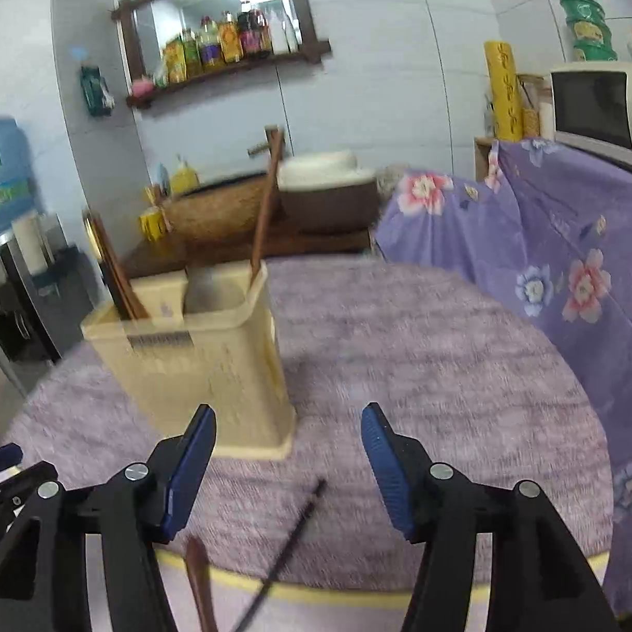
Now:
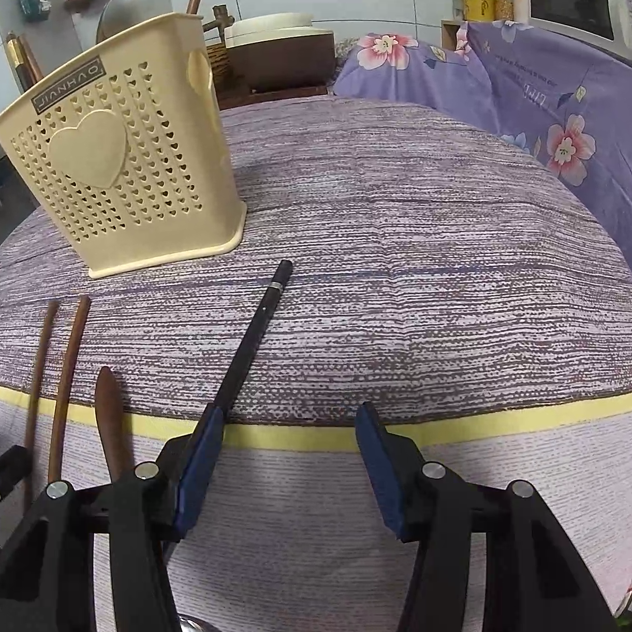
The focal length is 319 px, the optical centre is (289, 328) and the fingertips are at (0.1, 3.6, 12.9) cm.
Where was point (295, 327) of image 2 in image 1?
[324, 527]
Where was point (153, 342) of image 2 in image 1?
[225, 522]
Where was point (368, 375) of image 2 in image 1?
[366, 565]
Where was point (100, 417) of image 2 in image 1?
[191, 571]
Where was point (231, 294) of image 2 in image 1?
[282, 496]
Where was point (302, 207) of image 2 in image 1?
[339, 421]
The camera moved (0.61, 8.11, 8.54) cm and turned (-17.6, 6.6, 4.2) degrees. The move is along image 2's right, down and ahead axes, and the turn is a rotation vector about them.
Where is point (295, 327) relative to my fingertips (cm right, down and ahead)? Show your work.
Same point in image 1: (324, 527)
Lens distortion: too large to triangulate
Depth ≈ 15.8 cm
Right of the camera = (x - centre x) * depth / focal length = (295 - 289) * 15.8 / 319 = 0.3 cm
Down from the camera = (y - centre y) * depth / focal length = (327 - 328) * 15.8 / 319 = 0.0 cm
Offset = (right, down, depth) - fingertips = (0.3, 0.0, 15.8) - (0.1, 3.6, 12.9) = (0.2, -3.6, 2.9) cm
Between the fingers? no
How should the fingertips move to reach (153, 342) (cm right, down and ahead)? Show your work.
Same point in image 1: (225, 522)
Lens distortion: too large to triangulate
Depth ≈ 16.8 cm
Right of the camera ≈ -7.6 cm
Down from the camera ≈ 0.8 cm
Offset = (right, down, depth) - fingertips = (-7.6, 0.8, 16.8) - (0.1, 3.6, 12.9) = (-7.7, -2.8, 3.9) cm
Between the fingers? no
